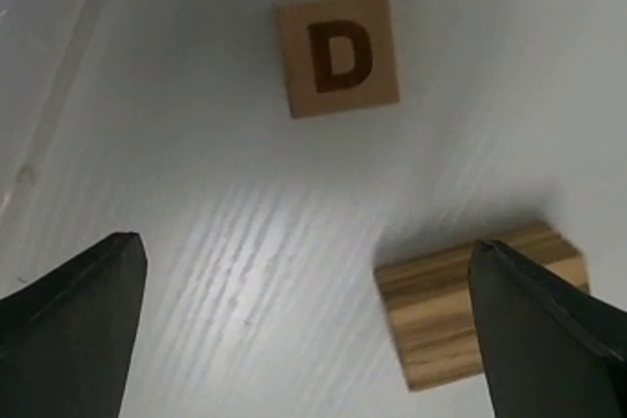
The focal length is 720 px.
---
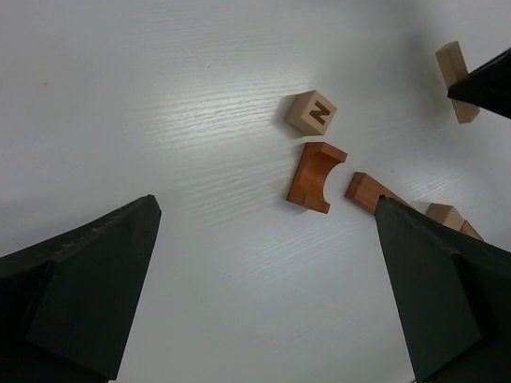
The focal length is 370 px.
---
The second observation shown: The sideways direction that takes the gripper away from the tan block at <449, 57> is left.
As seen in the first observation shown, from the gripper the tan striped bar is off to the right.
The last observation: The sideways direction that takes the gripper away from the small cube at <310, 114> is left.
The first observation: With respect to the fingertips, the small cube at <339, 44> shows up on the right side of the frame.
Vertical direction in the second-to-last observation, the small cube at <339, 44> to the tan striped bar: down.
